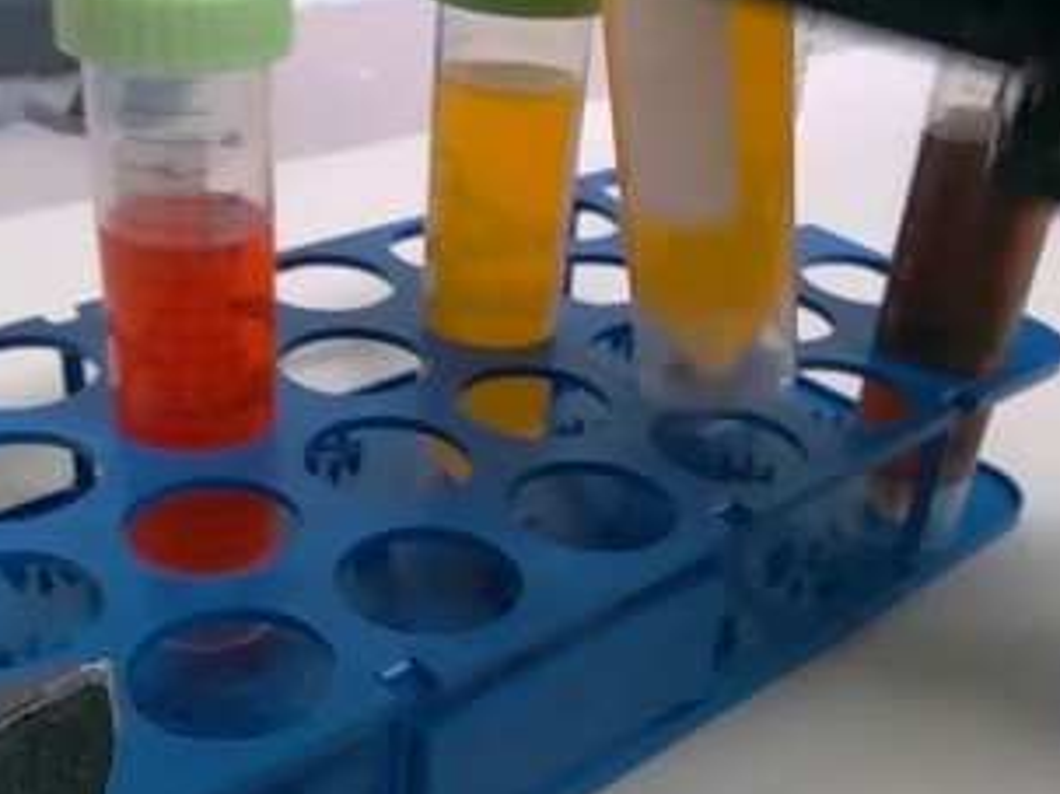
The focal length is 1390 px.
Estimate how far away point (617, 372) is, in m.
0.276
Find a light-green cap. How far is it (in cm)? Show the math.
Position in the image: (148, 1)
Endpoints: (54, 5), (292, 5)
Apparent span = 292 − 54 = 238 px
Physical span ≈ 3.5 cm
Depth = focal length × physical span ÷ apparent span = 1390 × 3.5 ÷ 238 = 20.4 cm
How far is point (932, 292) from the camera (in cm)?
27.7
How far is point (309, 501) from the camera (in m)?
0.232
